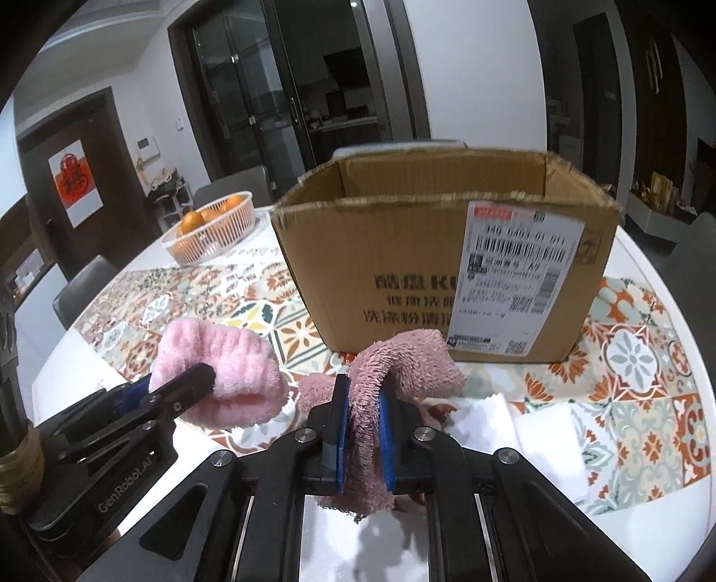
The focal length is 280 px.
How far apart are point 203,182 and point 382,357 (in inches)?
87.42

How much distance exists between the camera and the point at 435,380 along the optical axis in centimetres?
12.6

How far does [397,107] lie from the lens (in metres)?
1.181

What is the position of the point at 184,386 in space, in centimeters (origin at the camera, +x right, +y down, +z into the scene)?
(-8.8, 3.9, 11.3)

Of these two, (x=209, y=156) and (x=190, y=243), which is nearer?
(x=190, y=243)

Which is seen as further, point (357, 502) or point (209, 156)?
point (209, 156)

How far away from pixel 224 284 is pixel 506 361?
1.400 feet

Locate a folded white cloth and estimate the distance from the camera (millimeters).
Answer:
[537,430], 165 millimeters

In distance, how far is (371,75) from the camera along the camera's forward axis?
3.807ft

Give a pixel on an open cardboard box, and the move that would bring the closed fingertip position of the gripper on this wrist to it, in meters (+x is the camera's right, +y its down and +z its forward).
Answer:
(447, 255), offset (0.050, -0.068, 0.029)

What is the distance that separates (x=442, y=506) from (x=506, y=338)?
0.569 ft

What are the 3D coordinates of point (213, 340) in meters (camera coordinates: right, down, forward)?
(-0.088, 0.019, 0.146)

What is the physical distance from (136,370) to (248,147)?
1.784 metres

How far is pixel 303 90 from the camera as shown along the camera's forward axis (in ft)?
9.399

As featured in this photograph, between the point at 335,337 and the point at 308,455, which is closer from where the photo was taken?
the point at 308,455

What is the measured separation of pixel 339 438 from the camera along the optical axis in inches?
3.18

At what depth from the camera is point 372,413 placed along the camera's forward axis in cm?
10.5

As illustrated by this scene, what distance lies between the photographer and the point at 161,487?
17.2 centimetres

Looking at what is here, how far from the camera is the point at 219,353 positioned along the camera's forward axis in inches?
5.68
